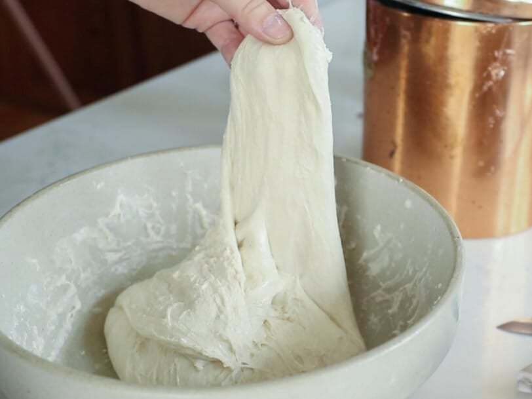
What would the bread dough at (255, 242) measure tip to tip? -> 22.0 centimeters
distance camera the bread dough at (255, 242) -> 73.7 centimeters
